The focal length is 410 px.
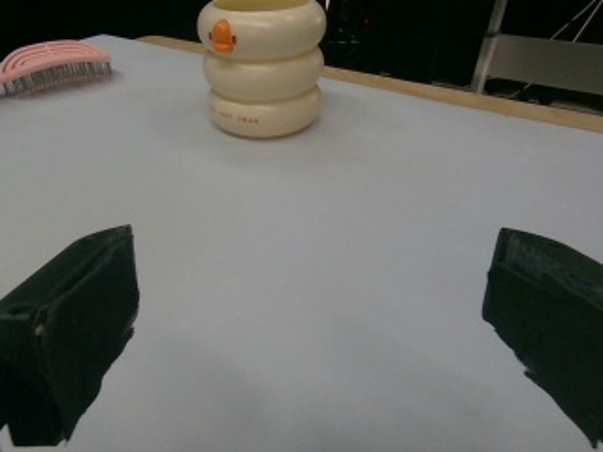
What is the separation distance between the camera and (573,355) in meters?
0.071

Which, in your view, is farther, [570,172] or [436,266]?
[570,172]

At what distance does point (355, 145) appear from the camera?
1.116 feet

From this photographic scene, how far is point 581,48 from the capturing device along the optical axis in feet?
4.673

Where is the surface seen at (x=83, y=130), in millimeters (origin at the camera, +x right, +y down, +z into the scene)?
(-199, -87, 358)

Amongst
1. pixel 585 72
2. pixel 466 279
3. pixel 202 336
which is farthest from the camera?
pixel 585 72

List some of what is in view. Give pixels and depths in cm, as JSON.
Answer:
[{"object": "brush", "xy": [49, 61], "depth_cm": 41.3}, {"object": "container", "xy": [262, 72], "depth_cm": 30.6}]

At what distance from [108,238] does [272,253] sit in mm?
160

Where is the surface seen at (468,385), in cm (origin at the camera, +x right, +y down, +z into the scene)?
(6.9, 6.6, 17.5)

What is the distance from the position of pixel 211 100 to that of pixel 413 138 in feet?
0.568

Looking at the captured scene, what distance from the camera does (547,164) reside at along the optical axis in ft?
1.045

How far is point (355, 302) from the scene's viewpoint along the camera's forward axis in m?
0.209

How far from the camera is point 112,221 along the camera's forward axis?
255 millimetres

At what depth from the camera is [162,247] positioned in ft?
0.778

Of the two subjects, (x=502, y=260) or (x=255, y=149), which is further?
(x=255, y=149)

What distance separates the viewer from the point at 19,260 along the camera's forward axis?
0.738 feet

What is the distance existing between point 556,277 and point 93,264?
0.080 m
